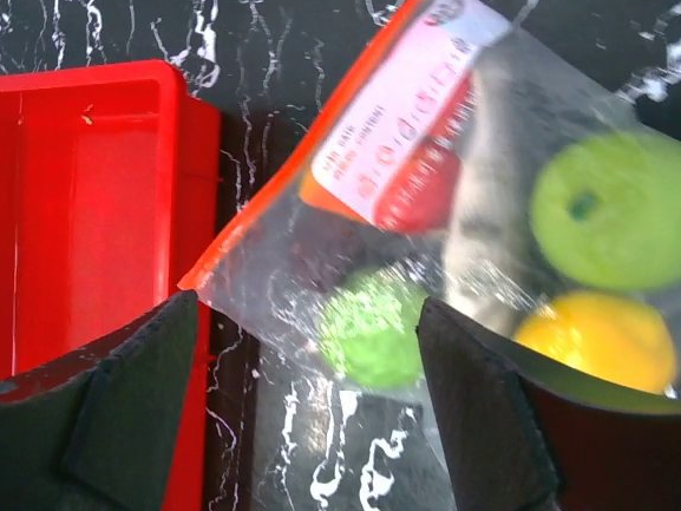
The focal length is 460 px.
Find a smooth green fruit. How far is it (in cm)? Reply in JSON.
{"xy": [606, 198], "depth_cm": 21.4}
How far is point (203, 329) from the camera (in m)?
0.372
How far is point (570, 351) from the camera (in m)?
0.216
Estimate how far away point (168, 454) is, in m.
0.120
